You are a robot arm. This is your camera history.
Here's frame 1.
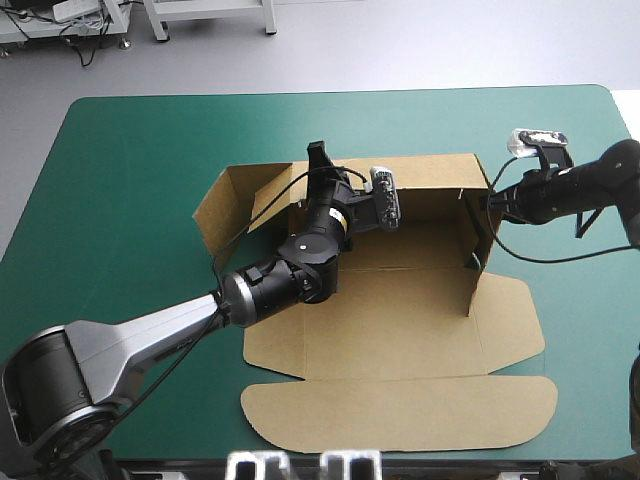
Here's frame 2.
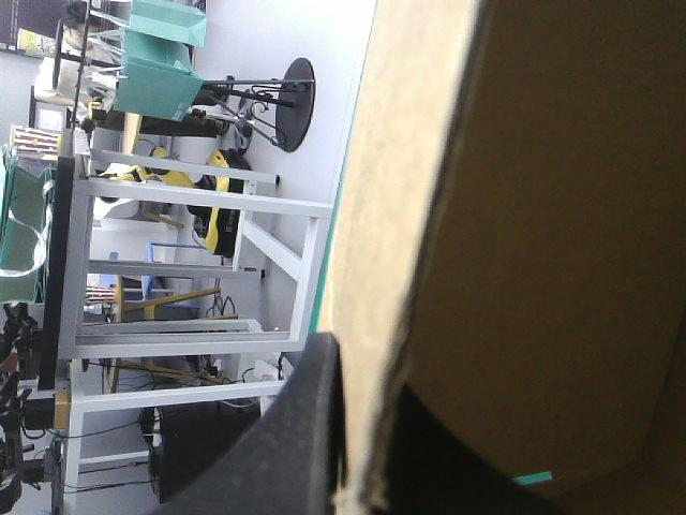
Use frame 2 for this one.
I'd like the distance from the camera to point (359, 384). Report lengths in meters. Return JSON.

{"value_m": 0.091}

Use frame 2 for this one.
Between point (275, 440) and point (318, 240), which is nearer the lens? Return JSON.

{"value": "point (275, 440)"}

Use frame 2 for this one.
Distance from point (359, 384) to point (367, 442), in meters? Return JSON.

{"value_m": 0.017}

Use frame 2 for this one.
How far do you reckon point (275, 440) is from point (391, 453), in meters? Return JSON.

{"value_m": 0.017}

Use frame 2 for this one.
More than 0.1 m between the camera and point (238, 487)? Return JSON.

{"value": false}

